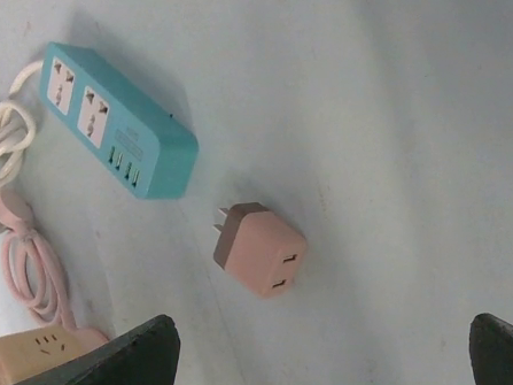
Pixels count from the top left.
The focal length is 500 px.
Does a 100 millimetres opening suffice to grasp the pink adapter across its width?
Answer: yes
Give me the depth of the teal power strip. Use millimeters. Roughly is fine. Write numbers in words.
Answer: three hundred thirty millimetres
